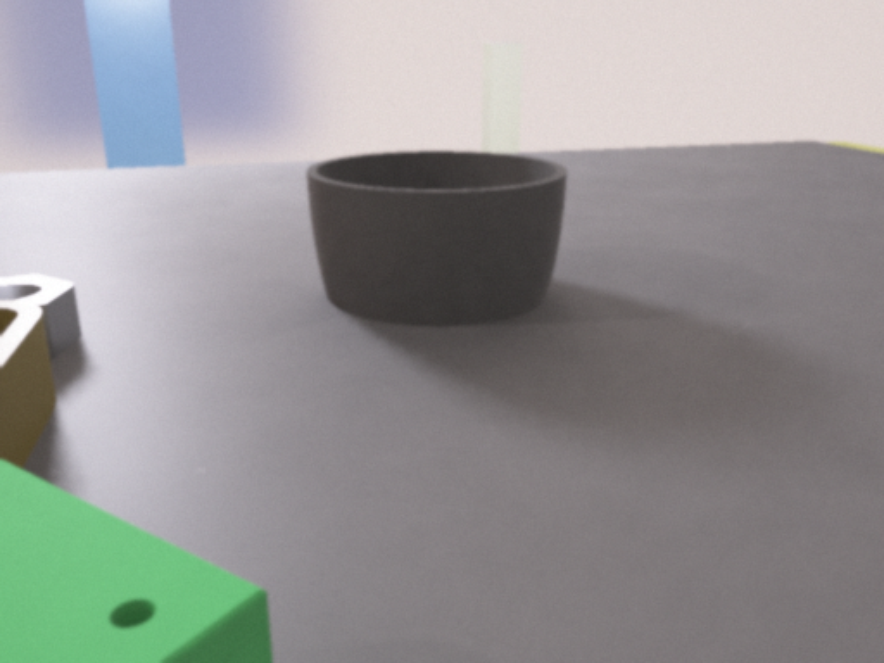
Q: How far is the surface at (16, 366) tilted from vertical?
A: 0 degrees
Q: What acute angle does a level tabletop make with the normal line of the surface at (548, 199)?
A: 2 degrees
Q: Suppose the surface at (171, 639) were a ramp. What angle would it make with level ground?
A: 1 degree
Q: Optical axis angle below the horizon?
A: 20 degrees
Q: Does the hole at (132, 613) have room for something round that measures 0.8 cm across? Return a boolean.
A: false
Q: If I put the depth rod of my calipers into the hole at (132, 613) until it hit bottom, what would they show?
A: 0.3 cm
